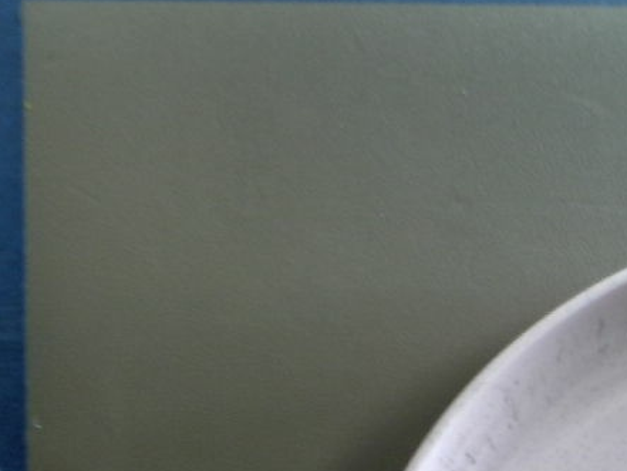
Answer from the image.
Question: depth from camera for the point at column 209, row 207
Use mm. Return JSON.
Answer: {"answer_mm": 176}

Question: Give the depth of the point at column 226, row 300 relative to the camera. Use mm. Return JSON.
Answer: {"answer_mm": 175}

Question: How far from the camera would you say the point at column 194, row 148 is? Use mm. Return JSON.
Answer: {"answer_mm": 176}

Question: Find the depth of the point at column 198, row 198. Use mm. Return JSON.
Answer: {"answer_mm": 176}

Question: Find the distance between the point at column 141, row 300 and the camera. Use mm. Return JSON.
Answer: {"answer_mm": 174}

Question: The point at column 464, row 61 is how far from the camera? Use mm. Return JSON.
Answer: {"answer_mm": 180}

